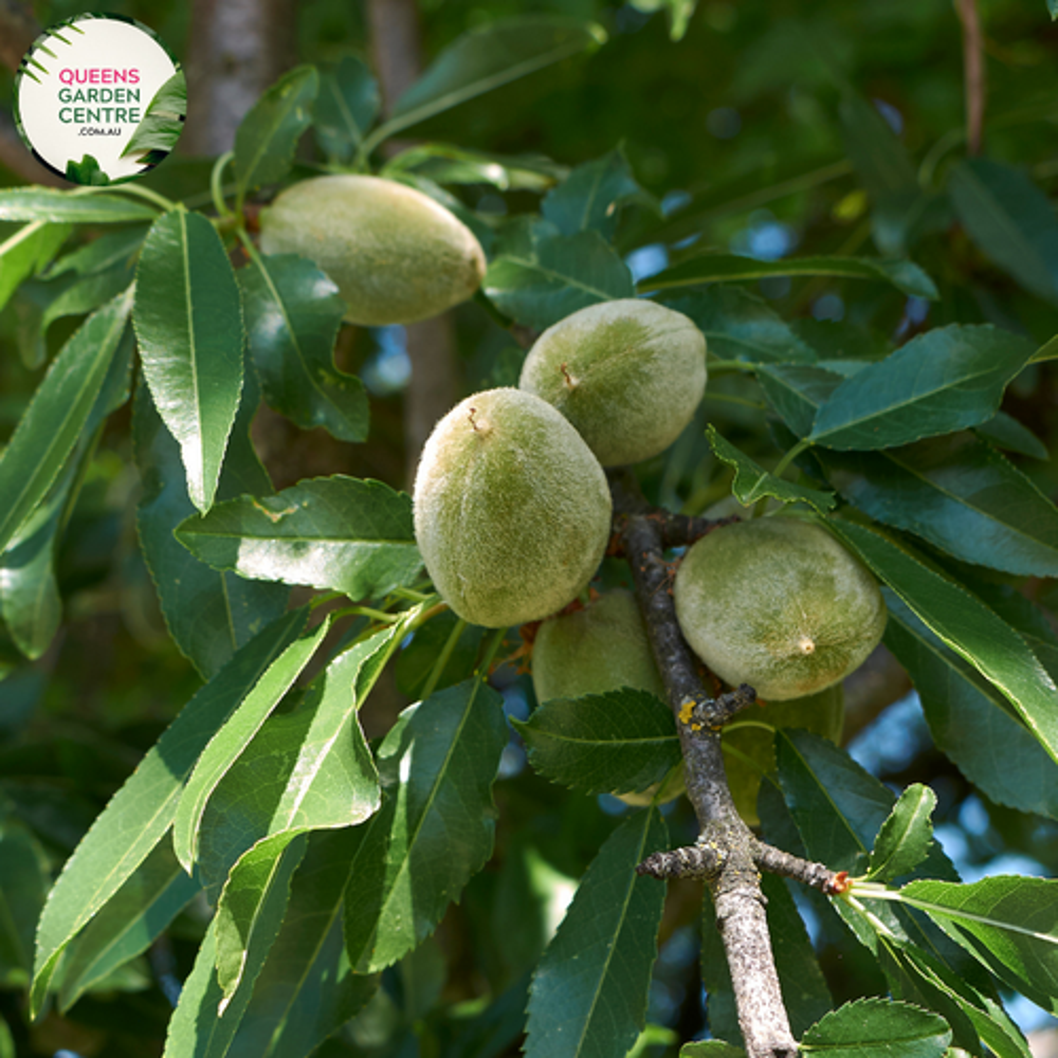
how long the serrated green leaf at [147, 800] is (millimetres)? Roughly is fine.
about 76 millimeters
How much is the width of the fuzzy green fruit at [508, 508] (millimetres)? Roughly is fine.
about 29 millimeters
Report the depth value at the fuzzy green fruit at [508, 508]. In millimetres, please. Roughly is fine.
about 230 millimeters
What's the z-distance of the leaf stem at [443, 659] from the camera (millimetres)? Roughly is fine.
about 270 millimeters
How far is the serrated green leaf at [147, 800] from me, looking through this camera (millimetres)? Roughly is fine.
about 248 millimeters
